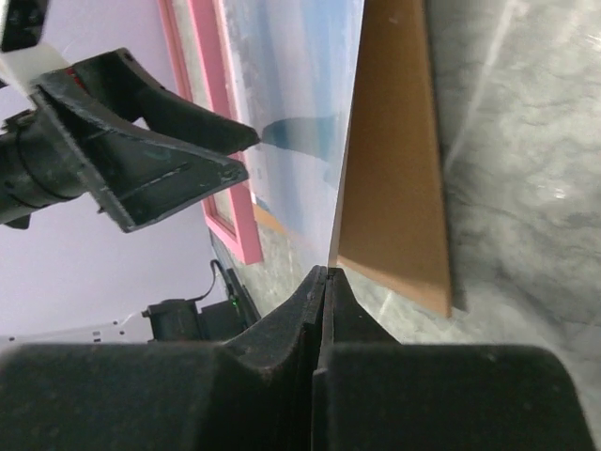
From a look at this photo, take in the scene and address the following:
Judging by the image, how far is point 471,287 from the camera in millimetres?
140

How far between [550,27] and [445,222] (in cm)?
7.1

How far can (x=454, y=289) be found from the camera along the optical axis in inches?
5.88

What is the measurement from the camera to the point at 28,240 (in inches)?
30.97

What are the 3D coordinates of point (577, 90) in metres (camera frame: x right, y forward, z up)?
(0.065, 0.088, 0.032)

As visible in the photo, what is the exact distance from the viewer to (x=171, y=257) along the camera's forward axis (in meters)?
0.90

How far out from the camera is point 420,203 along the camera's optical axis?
0.15m

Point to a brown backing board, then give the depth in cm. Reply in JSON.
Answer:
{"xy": [398, 169], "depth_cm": 16.1}

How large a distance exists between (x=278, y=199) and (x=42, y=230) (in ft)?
2.09

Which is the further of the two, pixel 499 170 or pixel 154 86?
pixel 154 86

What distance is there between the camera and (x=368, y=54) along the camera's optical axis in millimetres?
162

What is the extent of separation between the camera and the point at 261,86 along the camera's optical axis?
0.31 meters

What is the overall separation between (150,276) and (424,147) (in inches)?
33.43

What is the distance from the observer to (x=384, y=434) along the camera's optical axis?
0.03 m

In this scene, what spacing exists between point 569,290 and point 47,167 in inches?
11.86

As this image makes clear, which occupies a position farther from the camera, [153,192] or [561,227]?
[153,192]

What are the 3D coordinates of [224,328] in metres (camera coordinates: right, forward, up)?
(-0.112, 0.627, -0.154)

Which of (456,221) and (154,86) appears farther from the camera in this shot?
(154,86)
